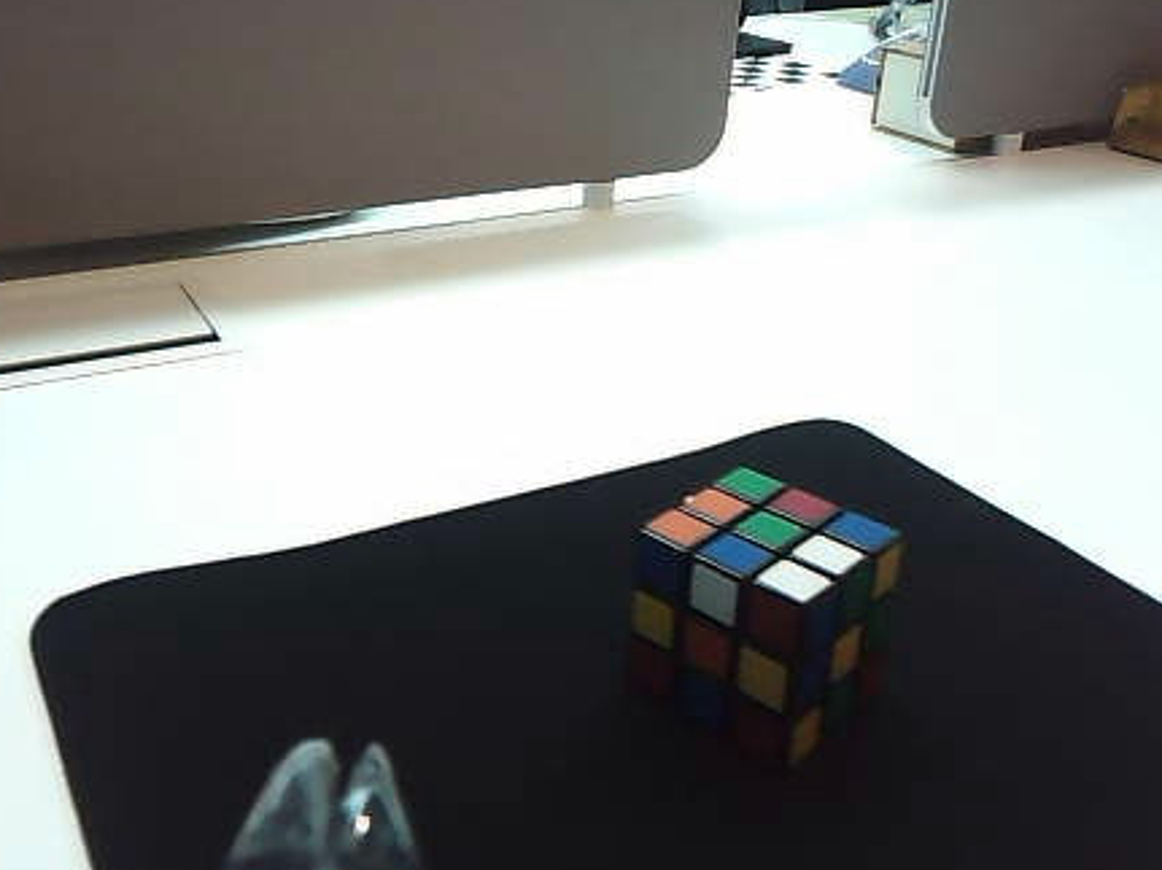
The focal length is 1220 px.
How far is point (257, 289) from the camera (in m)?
0.720
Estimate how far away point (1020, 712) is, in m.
0.381
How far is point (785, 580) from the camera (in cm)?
34.4
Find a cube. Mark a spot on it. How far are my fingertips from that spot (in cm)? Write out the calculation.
Where the fingertips would meet: at (340, 800), depth ≈ 9.5 cm
Cube: at (764, 591), depth ≈ 34.1 cm
Forward = object depth - fingertip depth = 34.1 - 9.5 = 24.6 cm
Right of the fingertips ≈ 9.4 cm
Down from the fingertips ≈ 4.0 cm
Distance = sqrt(forward^2 + right^2 + down^2) = sqrt(24.6^2 + 9.4^2 + 4.0^2) = 26.6 cm
